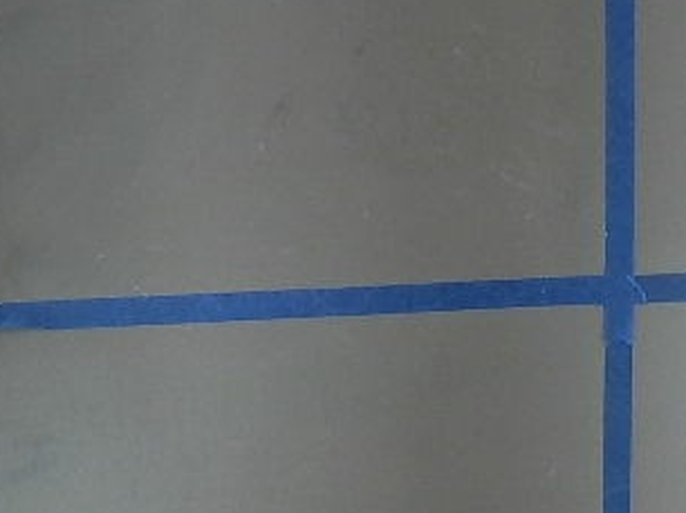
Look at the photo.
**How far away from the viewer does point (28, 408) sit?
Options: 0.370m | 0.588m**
0.370m

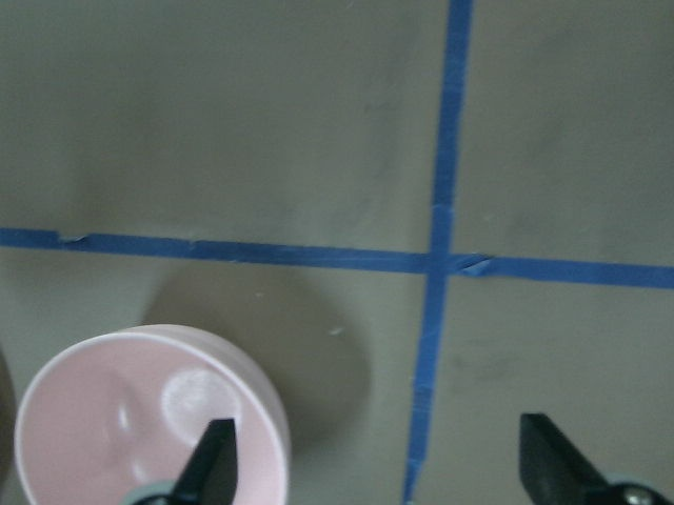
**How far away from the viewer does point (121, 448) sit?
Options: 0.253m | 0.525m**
0.253m

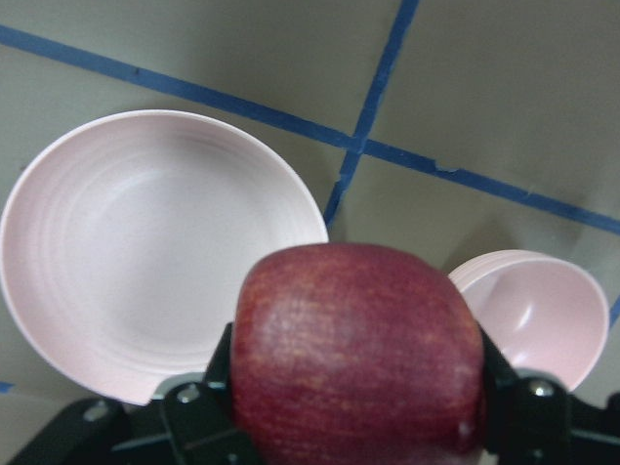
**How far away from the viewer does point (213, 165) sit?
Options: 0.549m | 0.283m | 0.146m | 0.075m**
0.283m

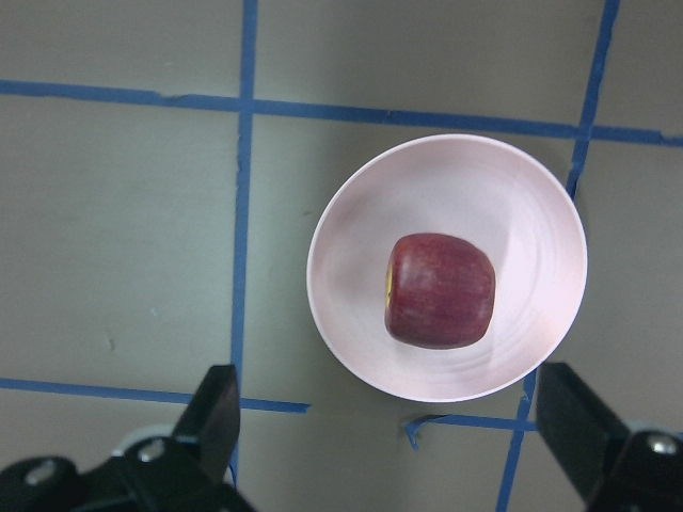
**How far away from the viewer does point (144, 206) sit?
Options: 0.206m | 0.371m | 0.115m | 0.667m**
0.371m

